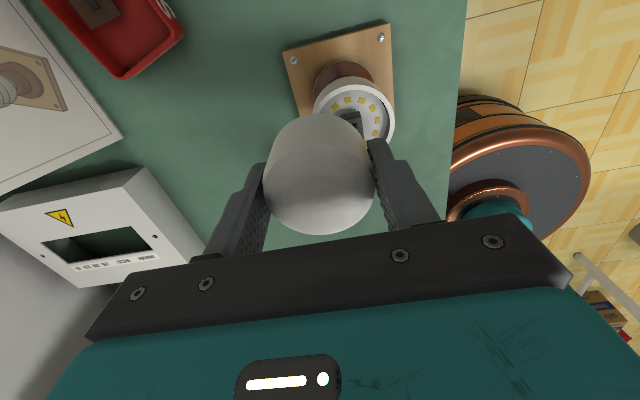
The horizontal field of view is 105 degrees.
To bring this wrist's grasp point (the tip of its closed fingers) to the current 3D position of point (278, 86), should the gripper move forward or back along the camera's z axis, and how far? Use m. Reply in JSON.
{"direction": "forward", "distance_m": 0.108}

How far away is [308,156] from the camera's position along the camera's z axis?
11.0 centimetres

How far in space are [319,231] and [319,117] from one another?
0.201ft

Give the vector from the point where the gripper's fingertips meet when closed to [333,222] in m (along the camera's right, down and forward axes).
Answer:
(0.008, 0.033, -0.020)

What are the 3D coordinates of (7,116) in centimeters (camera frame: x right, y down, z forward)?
(-27.6, -7.4, 21.8)

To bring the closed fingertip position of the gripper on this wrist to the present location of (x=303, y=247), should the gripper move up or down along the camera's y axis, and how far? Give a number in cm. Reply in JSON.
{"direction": "down", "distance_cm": 3.4}

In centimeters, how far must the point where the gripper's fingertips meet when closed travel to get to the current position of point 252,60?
16.4

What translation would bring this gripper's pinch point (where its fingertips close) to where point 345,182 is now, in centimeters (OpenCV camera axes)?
(1.2, 1.3, -3.5)

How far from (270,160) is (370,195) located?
5.2 cm

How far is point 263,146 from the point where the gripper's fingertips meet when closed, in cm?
17.1

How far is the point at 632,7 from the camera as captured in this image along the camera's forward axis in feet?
2.824

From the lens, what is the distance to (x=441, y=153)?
1.002 feet

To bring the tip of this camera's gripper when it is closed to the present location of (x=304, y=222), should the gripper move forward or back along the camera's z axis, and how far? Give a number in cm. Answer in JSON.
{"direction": "back", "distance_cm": 2.0}

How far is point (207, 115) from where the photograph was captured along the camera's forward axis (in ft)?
0.915

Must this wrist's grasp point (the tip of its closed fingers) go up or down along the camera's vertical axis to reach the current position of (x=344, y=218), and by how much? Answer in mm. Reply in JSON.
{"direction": "down", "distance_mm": 31}

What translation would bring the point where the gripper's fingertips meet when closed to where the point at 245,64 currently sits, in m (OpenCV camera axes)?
(-0.074, -0.114, 0.096)

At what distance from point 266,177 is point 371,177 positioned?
0.051m

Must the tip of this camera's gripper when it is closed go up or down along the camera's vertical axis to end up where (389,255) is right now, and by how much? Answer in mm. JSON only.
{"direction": "down", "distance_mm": 35}

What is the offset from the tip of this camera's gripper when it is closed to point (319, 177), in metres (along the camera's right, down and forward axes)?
(0.000, 0.011, -0.037)

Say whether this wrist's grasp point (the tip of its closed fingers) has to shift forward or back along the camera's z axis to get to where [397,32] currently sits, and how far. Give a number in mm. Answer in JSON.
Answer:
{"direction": "forward", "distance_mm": 79}
